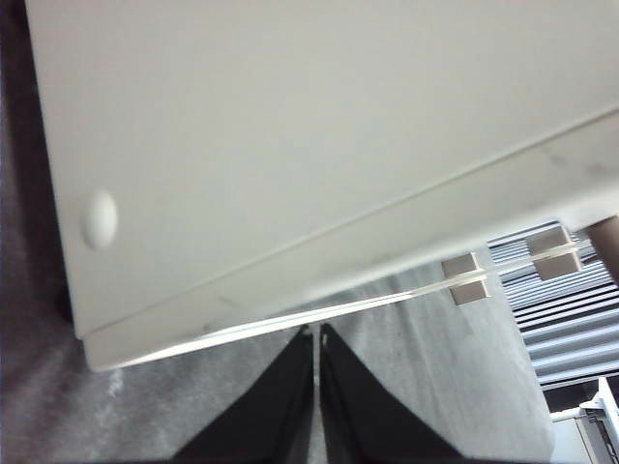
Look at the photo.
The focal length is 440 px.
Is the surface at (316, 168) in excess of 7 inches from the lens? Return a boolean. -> false
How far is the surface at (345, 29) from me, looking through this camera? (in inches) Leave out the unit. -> 4.1
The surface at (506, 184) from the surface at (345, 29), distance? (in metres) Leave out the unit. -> 0.053
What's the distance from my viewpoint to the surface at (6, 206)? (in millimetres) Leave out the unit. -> 177
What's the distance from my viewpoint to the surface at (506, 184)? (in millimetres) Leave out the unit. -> 87
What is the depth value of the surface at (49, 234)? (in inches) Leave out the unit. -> 7.4
